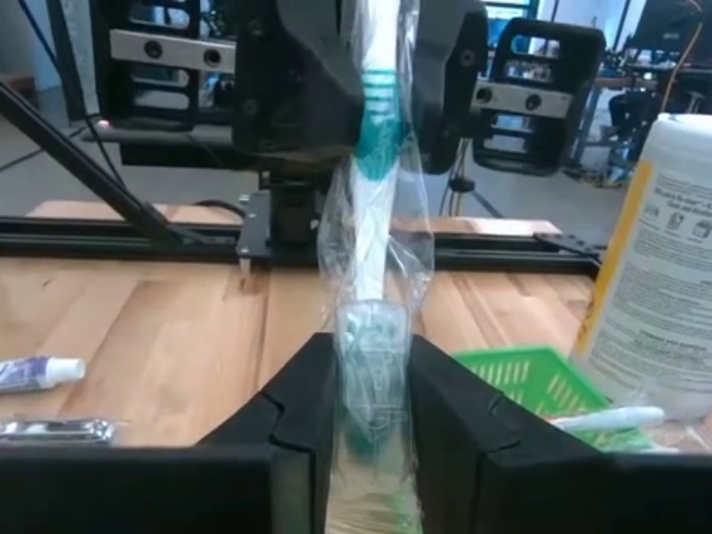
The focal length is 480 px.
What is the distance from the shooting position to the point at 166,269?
0.519 meters

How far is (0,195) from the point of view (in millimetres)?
2586

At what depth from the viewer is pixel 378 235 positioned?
0.365 ft

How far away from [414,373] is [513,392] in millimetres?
300

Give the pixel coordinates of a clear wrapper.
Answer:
[368, 223]

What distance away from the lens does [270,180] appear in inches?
20.73

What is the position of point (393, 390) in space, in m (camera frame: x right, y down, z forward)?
(0.007, 0.024, 0.093)

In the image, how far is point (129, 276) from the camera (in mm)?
494

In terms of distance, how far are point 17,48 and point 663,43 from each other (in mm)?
5429

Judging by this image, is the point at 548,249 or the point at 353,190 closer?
the point at 353,190

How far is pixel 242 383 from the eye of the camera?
0.368 meters

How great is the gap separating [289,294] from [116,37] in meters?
0.353

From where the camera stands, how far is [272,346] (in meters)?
0.415

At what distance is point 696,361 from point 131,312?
46.3 centimetres

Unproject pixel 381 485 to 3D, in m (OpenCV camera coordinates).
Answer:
(0.005, 0.043, 0.093)

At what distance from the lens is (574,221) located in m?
3.088

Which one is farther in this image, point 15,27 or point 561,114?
point 15,27
